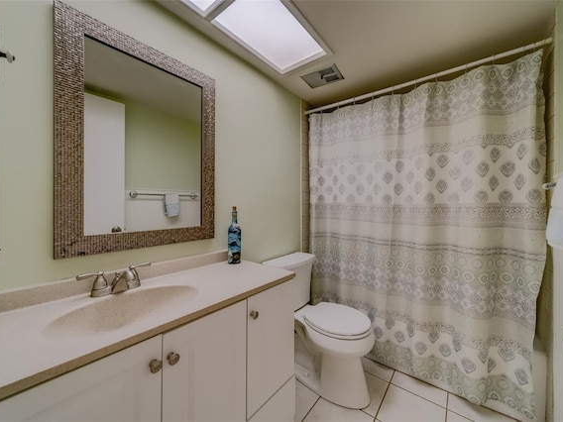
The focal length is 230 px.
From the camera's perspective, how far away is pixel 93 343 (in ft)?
1.98

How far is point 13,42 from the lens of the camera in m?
0.81

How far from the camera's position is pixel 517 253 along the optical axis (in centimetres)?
120

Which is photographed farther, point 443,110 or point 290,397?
point 443,110

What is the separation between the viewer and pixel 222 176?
1.43m

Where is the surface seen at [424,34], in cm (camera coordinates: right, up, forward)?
(82, 101, 125)

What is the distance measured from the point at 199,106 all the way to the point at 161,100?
7.8 inches

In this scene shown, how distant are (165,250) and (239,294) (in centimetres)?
52

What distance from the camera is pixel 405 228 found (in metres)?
1.57

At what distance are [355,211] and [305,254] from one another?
54cm

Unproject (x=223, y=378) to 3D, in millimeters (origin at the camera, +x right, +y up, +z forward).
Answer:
(-212, -625, 854)

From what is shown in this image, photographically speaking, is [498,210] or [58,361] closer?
[58,361]

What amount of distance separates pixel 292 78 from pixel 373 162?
88 cm

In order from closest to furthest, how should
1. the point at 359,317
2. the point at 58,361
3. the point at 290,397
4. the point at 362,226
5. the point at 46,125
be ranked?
the point at 58,361, the point at 46,125, the point at 290,397, the point at 359,317, the point at 362,226

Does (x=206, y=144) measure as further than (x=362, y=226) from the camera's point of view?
No

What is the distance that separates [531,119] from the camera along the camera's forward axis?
1148 mm

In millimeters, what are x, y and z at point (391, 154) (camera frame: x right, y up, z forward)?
(819, 424, 1646)

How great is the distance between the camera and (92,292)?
0.90 meters

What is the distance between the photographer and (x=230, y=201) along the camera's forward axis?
4.82ft

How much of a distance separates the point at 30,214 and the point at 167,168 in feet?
1.72

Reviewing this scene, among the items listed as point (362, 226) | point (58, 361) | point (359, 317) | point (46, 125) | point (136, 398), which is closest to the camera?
point (58, 361)

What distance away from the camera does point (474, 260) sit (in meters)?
1.29

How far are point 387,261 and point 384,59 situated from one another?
1392mm
